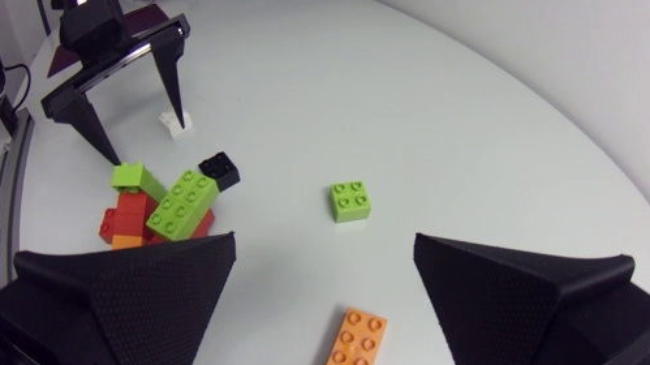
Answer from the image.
depth at the point at (x=485, y=67) = 0.508 m
depth order the long orange brick located at (x=353, y=352) vs the point at (x=482, y=65) - farther = the point at (x=482, y=65)
camera range to the point at (x=278, y=230) = 0.263 m
the point at (x=134, y=120) → the long orange brick located at (x=353, y=352) length = 0.383 m
camera depth of the point at (x=400, y=196) = 0.296 m
the point at (x=134, y=120) camera range = 0.344 m
depth at the point at (x=474, y=112) = 0.399 m
viewer distance to the point at (x=500, y=24) = 0.486 m
